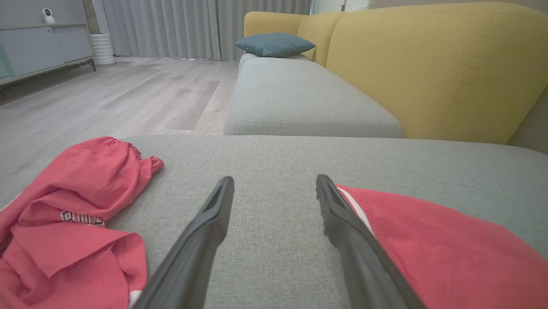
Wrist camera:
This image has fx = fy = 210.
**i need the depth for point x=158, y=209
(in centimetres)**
about 24.5 centimetres

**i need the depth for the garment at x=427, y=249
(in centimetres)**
about 17.6 centimetres

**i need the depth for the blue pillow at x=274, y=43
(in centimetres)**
about 153.4 centimetres

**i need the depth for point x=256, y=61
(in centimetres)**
about 131.2 centimetres

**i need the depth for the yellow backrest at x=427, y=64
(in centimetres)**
about 61.0 centimetres

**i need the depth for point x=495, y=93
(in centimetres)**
about 52.0 centimetres

